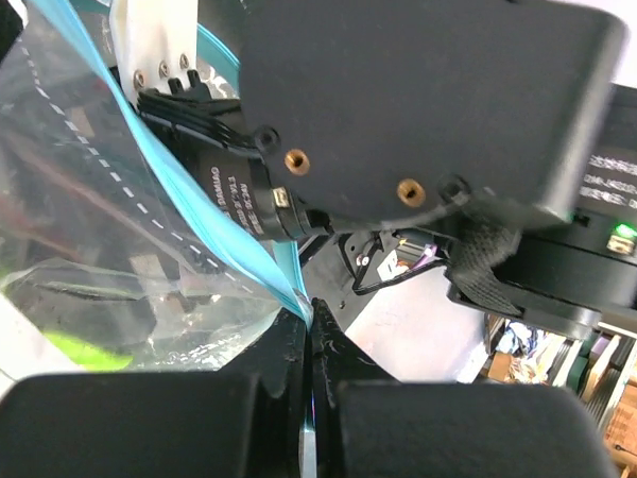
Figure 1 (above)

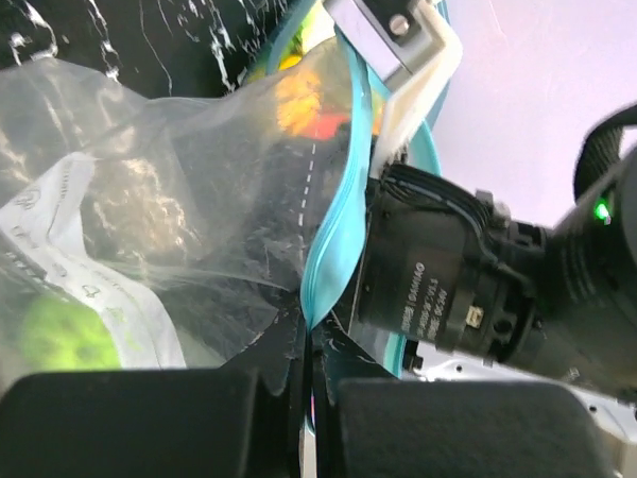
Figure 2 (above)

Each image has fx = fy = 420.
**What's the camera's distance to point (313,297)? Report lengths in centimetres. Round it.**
About 11 centimetres from the camera.

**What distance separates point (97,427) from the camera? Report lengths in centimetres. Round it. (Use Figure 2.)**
Its depth is about 3 centimetres.

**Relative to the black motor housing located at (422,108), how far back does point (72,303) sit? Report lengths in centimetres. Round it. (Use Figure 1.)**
by 11 centimetres

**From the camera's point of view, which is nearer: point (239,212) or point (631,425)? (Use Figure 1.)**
I'd say point (239,212).

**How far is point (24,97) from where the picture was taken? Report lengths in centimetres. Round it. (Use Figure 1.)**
The depth is 20 centimetres.

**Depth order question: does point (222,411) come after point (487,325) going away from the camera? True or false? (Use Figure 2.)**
false

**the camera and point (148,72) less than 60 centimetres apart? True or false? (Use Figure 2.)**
true

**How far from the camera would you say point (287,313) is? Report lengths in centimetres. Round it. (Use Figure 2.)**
Depth: 12 centimetres.

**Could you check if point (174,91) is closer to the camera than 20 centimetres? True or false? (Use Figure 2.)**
false

